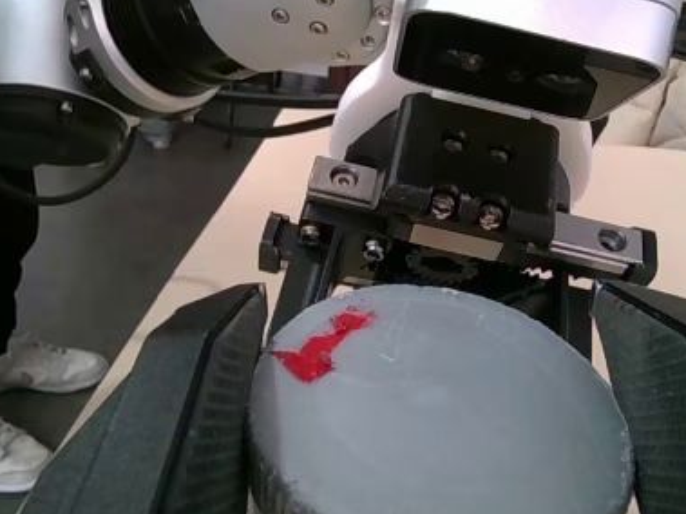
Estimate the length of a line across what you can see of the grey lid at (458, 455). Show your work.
True span ≈ 4.4 cm
Edges: (254, 455), (628, 455)
Span in the image = 628 - 254 = 374 px
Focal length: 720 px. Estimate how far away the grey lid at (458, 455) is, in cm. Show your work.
Depth = focal length · true span / span in the image = 720 · 4.4 / 374 = 8.5 cm
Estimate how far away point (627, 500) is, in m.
0.080
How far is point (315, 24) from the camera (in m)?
0.227
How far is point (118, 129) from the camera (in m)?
0.297
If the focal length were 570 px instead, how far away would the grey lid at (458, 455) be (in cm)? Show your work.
Depth = focal length · true span / span in the image = 570 · 4.4 / 374 = 6.7 cm
